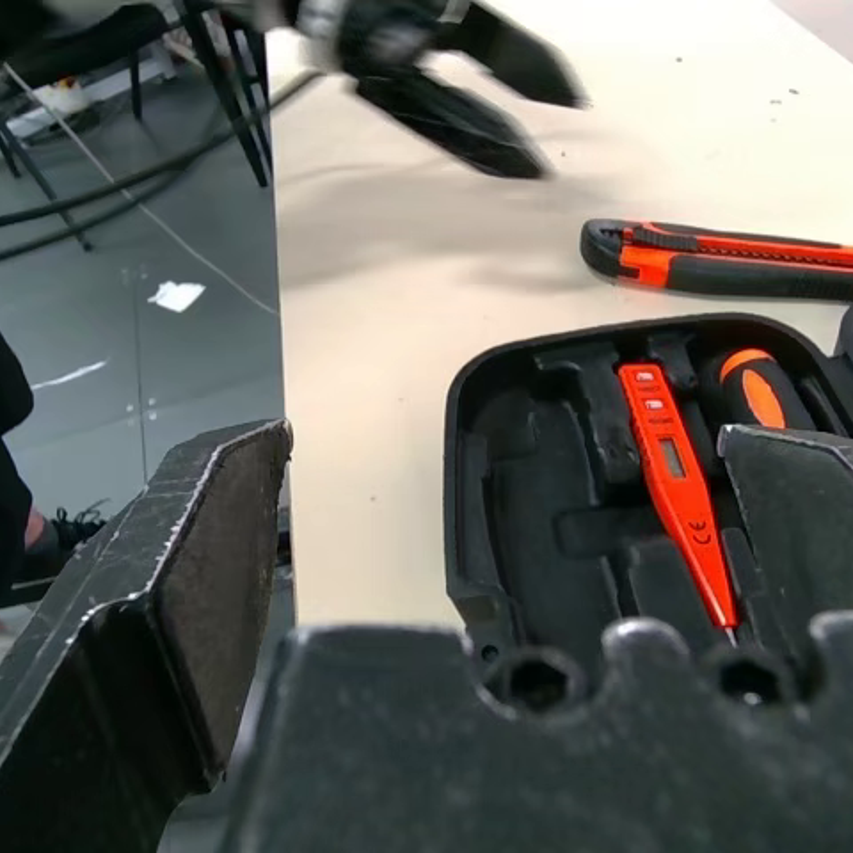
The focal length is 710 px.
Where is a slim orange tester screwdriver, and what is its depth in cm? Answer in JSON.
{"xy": [676, 471], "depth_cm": 23.4}
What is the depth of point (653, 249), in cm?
32.2
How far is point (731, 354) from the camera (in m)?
0.270
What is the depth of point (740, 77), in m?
0.459
